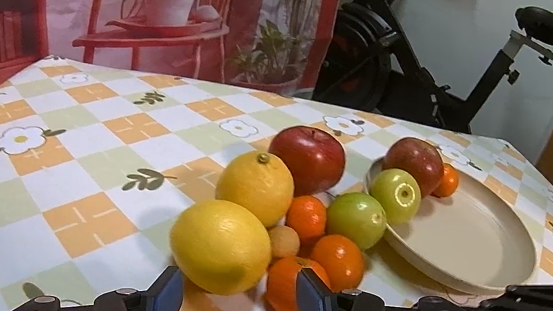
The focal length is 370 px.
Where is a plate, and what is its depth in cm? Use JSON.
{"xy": [470, 249], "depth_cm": 30.1}
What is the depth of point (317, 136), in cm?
30.8
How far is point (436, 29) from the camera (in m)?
1.31
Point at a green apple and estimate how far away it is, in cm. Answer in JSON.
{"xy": [356, 220], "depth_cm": 25.5}
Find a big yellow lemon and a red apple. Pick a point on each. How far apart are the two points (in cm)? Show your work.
Big yellow lemon: pixel (221, 247), depth: about 20.2 cm
Red apple: pixel (308, 160), depth: about 29.2 cm
Offset in the image plane: about 8.5 cm
Depth offset = 29.2 - 20.2 = 9.0 cm
Total distance = sqrt(offset in the image plane^2 + depth offset^2) = sqrt(8.5^2 + 9.0^2) = 12.4 cm
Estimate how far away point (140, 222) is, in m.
0.27
